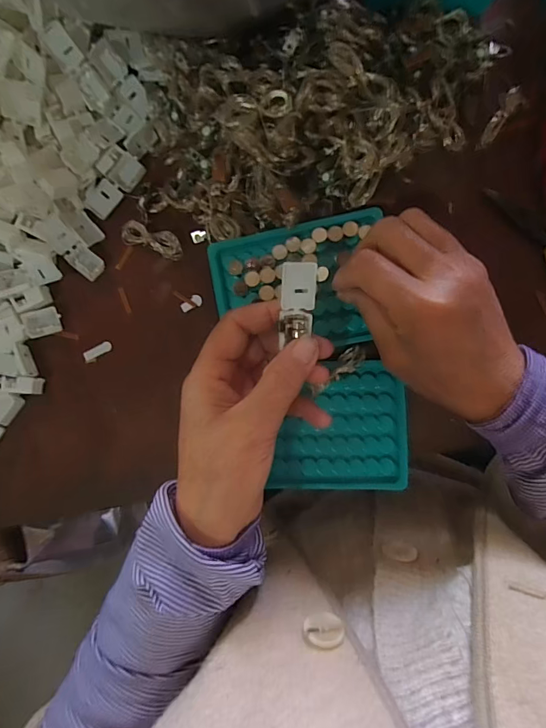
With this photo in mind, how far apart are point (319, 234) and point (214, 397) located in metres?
0.151

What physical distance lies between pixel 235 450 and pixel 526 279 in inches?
10.18

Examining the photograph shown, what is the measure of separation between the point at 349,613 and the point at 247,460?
0.401 ft

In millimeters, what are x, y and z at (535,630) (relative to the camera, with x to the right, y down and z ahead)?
(130, 132, 206)

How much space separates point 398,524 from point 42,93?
0.419 m

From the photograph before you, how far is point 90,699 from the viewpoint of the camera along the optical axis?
0.252m

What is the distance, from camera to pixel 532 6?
32.6cm

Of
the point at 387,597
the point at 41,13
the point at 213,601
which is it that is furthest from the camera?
the point at 41,13

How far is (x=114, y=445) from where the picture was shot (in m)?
0.328

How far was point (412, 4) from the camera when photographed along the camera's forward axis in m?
0.321

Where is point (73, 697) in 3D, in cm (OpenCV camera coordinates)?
(-12.6, 21.1, 26.4)

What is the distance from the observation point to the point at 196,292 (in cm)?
33.5

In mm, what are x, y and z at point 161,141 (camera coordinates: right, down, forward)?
(-89, -178, 334)

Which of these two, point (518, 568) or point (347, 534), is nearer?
point (518, 568)

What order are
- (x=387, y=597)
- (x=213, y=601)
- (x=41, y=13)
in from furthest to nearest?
(x=41, y=13) → (x=387, y=597) → (x=213, y=601)

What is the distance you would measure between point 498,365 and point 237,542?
0.593 feet

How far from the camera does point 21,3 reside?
29.2 cm

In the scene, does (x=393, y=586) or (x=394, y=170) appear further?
(x=394, y=170)

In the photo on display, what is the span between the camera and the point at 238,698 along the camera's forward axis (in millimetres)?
201

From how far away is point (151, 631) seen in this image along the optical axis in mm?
233

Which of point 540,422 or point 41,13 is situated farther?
point 41,13

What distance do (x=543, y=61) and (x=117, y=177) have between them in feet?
1.133

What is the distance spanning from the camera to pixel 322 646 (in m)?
0.220
